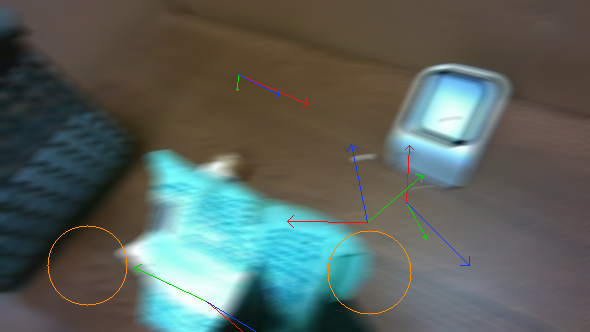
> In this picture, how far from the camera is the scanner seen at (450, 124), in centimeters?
34.6
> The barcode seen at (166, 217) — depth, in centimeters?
10.9
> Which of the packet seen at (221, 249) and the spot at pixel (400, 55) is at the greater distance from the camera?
spot at pixel (400, 55)
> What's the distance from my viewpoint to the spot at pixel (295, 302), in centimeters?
7.4
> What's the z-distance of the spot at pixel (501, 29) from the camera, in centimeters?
35.0
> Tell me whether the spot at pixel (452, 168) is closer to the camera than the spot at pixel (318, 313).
No
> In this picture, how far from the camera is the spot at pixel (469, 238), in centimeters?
34.5
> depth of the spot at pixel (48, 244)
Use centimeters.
50.5
